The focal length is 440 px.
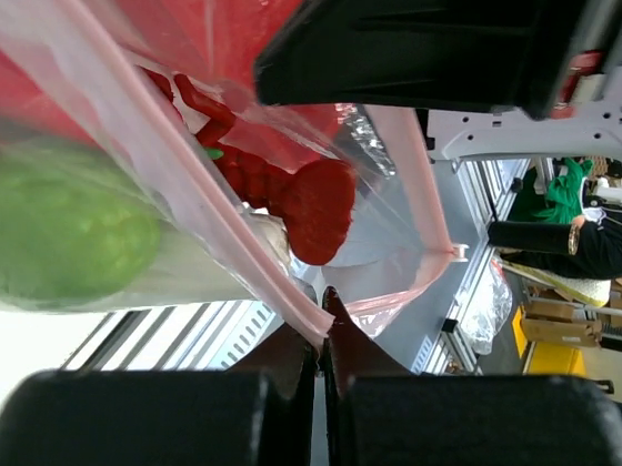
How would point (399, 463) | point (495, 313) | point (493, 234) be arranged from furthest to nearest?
point (495, 313) > point (493, 234) > point (399, 463)

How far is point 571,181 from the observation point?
50.26 inches

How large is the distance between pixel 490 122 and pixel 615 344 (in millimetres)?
4430

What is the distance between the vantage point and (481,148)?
442 mm

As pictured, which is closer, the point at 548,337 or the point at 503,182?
the point at 503,182

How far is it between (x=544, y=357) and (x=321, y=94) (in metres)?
4.626

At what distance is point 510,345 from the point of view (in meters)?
3.765

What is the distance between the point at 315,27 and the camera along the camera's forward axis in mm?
119

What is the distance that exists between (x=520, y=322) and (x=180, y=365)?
416.9 cm

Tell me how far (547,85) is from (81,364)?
370mm

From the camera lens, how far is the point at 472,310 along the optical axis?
3.113 feet

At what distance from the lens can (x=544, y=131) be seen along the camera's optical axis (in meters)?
0.404

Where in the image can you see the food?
(53, 223)

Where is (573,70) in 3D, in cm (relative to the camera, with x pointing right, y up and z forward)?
(7.3, 4.5, 11.9)

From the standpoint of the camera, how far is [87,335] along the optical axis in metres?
0.351

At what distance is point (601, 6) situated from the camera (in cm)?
10.8

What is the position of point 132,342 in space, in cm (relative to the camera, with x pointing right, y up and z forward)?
(-15.6, -9.6, 38.0)

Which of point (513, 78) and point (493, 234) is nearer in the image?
point (513, 78)
